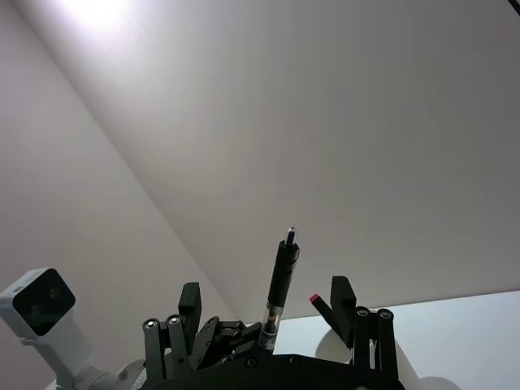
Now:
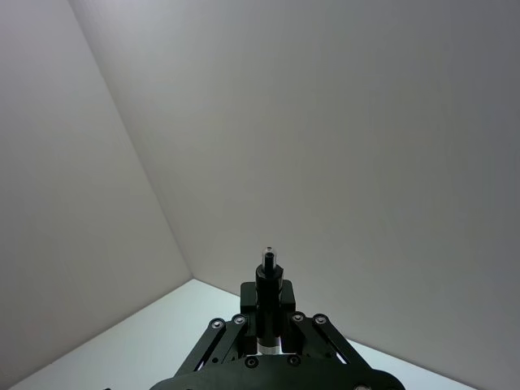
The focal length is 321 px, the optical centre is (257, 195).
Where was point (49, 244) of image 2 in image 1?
[114, 318]
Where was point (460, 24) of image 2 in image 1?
[385, 53]
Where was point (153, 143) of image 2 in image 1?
[184, 209]
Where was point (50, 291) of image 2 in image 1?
[122, 361]
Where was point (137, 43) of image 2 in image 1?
[161, 132]
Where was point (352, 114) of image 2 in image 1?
[340, 125]
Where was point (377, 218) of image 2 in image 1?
[381, 191]
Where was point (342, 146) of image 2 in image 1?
[340, 149]
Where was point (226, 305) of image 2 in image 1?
[282, 330]
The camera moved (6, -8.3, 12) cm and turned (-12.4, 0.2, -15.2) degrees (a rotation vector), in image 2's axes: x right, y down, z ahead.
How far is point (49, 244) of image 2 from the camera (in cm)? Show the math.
Match in image 1: (114, 318)
Lens distortion: small
Without the rotation = (114, 318) rotated by (12.4, -0.2, 15.2) degrees = (102, 205)
Parallax in x = 102 - 49 = 53 px
Pixels from centre = 102 - 257 = -155 px
Depth = (focal length * move right - pixels from centre * move ahead) / parallax = (321 * 6 - (-155) * 12) / 53 = (1926 - (-1860)) / 53 = 3786 / 53 = 71.4 cm
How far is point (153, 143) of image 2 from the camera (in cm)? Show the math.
Match in image 1: (184, 209)
Lens distortion: small
Without the rotation = (184, 209) rotated by (12.4, -0.2, 15.2) degrees = (189, 119)
Parallax in x = 189 - 153 = 36 px
Pixels from centre = 189 - 257 = -68 px
Depth = (focal length * move right - pixels from centre * move ahead) / parallax = (321 * 6 - (-68) * 12) / 36 = (1926 - (-816)) / 36 = 2742 / 36 = 76.2 cm
